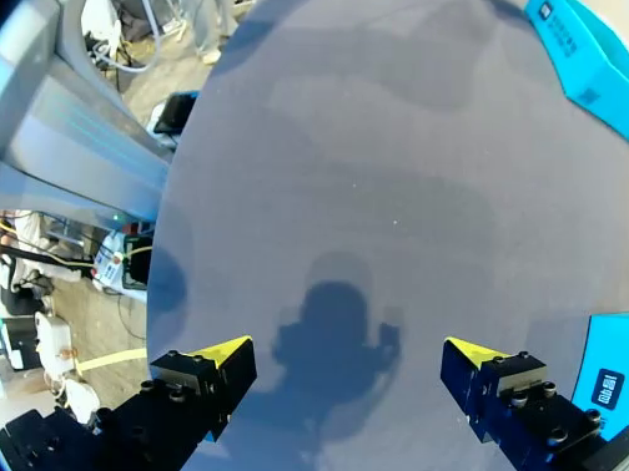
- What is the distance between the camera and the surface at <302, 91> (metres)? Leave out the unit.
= 0.319
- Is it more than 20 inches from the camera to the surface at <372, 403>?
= no
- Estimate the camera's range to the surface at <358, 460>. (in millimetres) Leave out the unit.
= 234
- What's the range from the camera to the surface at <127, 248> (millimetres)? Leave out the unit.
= 828
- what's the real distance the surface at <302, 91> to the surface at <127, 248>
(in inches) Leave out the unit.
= 35.4
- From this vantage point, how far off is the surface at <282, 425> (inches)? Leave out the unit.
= 10.0
